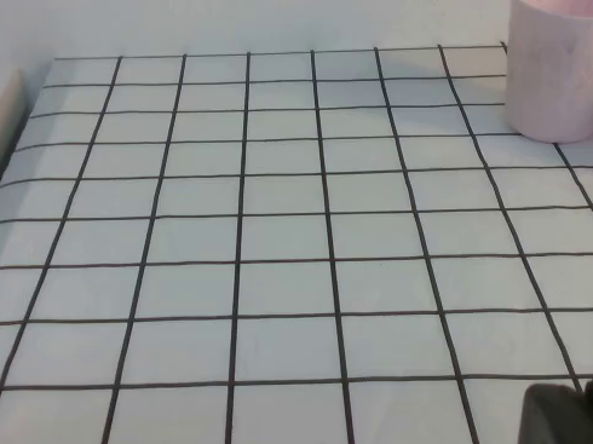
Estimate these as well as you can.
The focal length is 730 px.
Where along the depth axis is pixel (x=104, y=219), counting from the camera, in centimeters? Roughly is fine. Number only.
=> 41
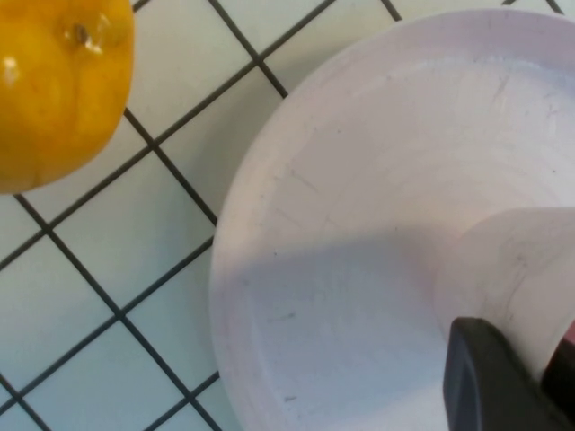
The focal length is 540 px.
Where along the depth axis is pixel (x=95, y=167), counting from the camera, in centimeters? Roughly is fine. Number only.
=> 20
